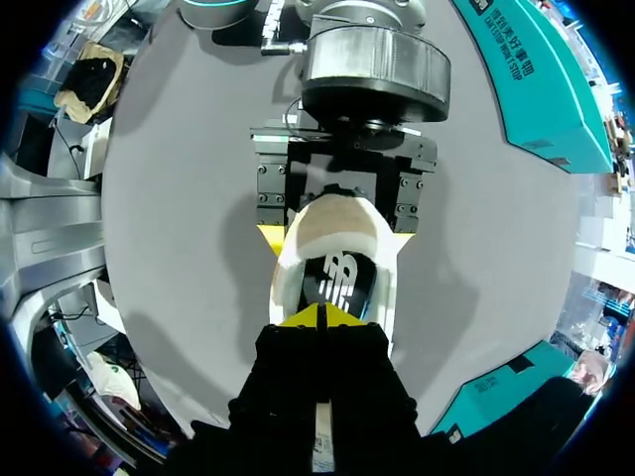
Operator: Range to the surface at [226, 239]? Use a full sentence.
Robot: The estimated depth of the surface at [226, 239] from the camera is 0.203 metres.
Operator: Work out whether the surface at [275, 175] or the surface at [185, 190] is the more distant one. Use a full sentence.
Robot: Depth comparison of the surface at [275, 175] and the surface at [185, 190]: the farther is the surface at [185, 190].
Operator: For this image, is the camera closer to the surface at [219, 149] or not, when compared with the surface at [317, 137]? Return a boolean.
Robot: false
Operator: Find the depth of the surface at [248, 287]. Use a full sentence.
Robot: The distance between the lens and the surface at [248, 287] is 0.208 metres.
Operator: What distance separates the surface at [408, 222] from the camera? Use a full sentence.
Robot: The z-distance from the camera to the surface at [408, 222] is 0.156 metres.
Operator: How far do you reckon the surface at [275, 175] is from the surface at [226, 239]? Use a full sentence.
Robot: The actual distance between the surface at [275, 175] and the surface at [226, 239] is close to 0.105 metres.
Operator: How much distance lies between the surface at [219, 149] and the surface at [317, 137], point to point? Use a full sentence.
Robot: The distance from the surface at [219, 149] to the surface at [317, 137] is 0.127 metres.
